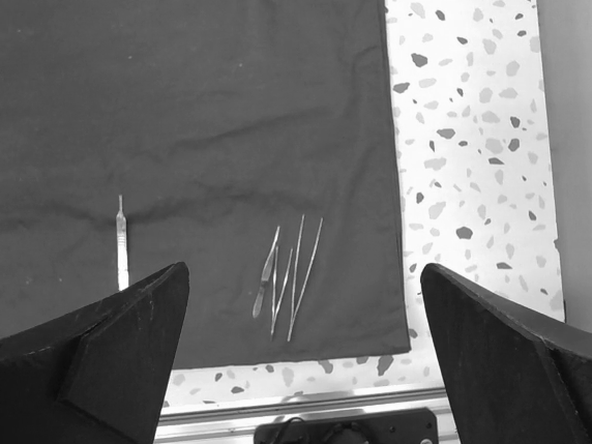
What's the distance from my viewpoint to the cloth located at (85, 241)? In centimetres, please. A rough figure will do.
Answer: 43cm.
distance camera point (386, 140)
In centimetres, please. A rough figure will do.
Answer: 44cm.
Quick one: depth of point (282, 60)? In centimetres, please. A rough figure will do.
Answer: 44cm.
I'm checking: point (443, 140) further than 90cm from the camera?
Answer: Nope.
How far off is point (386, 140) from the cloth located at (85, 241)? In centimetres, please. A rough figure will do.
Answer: 34cm.
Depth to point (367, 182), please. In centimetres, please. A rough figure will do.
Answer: 44cm.
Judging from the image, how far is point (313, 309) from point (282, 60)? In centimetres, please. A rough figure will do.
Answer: 27cm.
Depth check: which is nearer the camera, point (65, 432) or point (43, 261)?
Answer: Point (65, 432).
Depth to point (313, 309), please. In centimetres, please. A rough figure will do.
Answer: 44cm.
